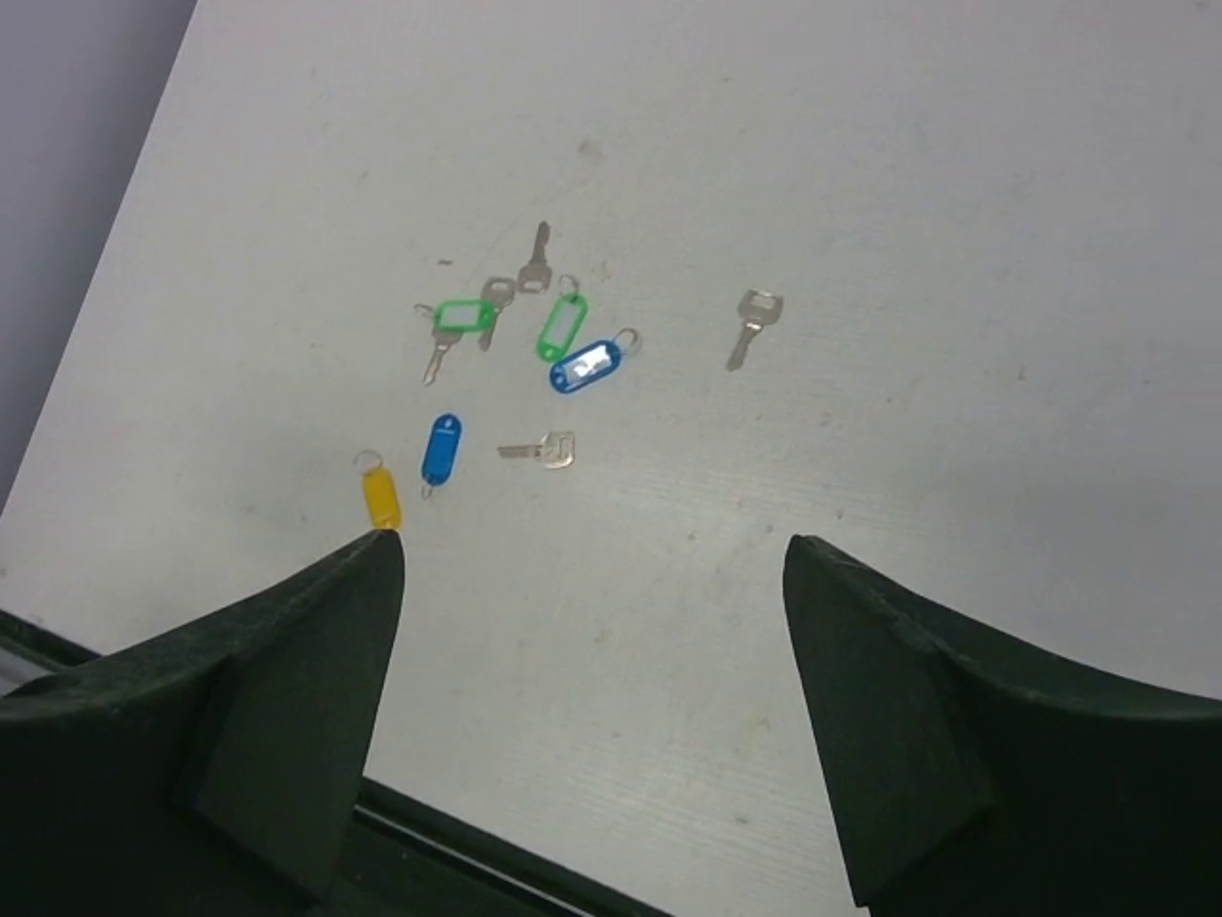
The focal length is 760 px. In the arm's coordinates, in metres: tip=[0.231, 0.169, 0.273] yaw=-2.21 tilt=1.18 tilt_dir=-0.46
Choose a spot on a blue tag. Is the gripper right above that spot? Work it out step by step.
Blue tag: at (447, 428)
Going straight down, the gripper lands at: (796, 623)
Offset right in the picture ≈ -0.221 m
Offset up in the picture ≈ 0.131 m
Picture right, in the arm's axes = (cos(yaw), sin(yaw)) = (cos(-2.21), sin(-2.21)) = (-0.597, -0.803)
Picture up, in the arm's axes = (-sin(yaw), cos(yaw)) = (0.803, -0.597)
Move = offset right × picture right + offset up × picture up = -0.221 × (-0.597, -0.803) + 0.131 × (0.803, -0.597) = (0.237, 0.099) m
Goal = tip + move = (0.231, 0.169) + (0.237, 0.099) = (0.468, 0.268) m
Length of the move = √(0.237² + 0.099²) = 0.257 m
Lined up (within 0.02 m)? 0.257 ≥ 0.02, so no
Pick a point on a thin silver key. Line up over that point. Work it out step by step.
Thin silver key: at (760, 306)
Going straight down, the gripper lands at: (796, 623)
Offset right in the picture ≈ -0.009 m
Offset up in the picture ≈ 0.184 m
Picture right, in the arm's axes = (cos(yaw), sin(yaw)) = (cos(-2.21), sin(-2.21)) = (-0.597, -0.803)
Picture up, in the arm's axes = (-sin(yaw), cos(yaw)) = (0.803, -0.597)
Move = offset right × picture right + offset up × picture up = -0.009 × (-0.597, -0.803) + 0.184 × (0.803, -0.597) = (0.153, -0.103) m
Goal = tip + move = (0.231, 0.169) + (0.153, -0.103) = (0.384, 0.066) m
Length of the move = √(0.153² + (-0.103)²) = 0.184 m
Lined up to begin with (within 0.02 m)? 0.184 ≥ 0.02, so no
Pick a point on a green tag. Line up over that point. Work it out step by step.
Green tag: at (461, 316)
Going straight down, the gripper lands at: (796, 623)
Offset right in the picture ≈ -0.215 m
Offset up in the picture ≈ 0.212 m
Picture right, in the arm's axes = (cos(yaw), sin(yaw)) = (cos(-2.21), sin(-2.21)) = (-0.597, -0.803)
Picture up, in the arm's axes = (-sin(yaw), cos(yaw)) = (0.803, -0.597)
Move = offset right × picture right + offset up × picture up = -0.215 × (-0.597, -0.803) + 0.212 × (0.803, -0.597) = (0.299, 0.046) m
Goal = tip + move = (0.231, 0.169) + (0.299, 0.046) = (0.530, 0.215) m
Length of the move = √(0.299² + 0.046²) = 0.303 m
Lined up to begin with (within 0.02 m)? 0.303 ≥ 0.02, so no
